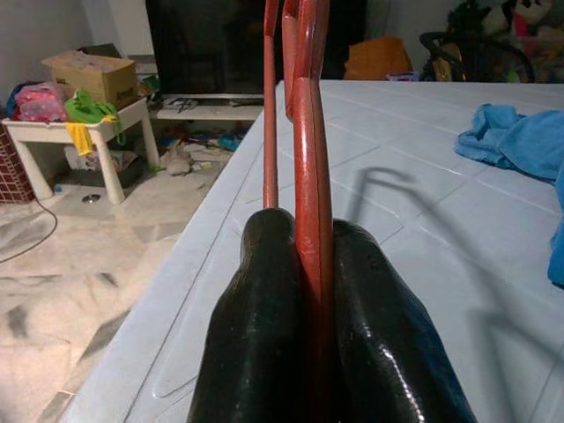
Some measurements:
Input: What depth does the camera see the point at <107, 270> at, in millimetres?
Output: about 1319 mm
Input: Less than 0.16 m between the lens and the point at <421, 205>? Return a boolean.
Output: false
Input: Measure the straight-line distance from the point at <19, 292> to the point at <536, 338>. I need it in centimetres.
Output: about 149.3 cm
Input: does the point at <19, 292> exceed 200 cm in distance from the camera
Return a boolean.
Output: false
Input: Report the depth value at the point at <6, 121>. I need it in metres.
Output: about 1.574 m
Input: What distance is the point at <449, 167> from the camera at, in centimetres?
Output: about 36.2 cm
